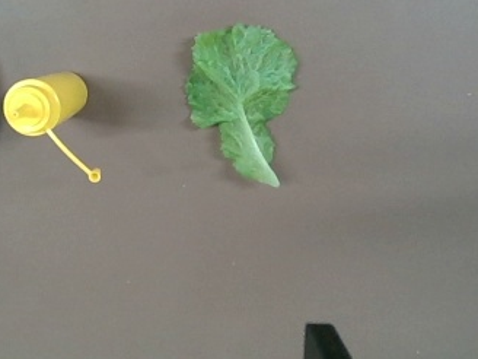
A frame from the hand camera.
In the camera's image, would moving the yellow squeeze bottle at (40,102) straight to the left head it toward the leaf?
no

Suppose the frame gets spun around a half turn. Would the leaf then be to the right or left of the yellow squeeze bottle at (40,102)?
left

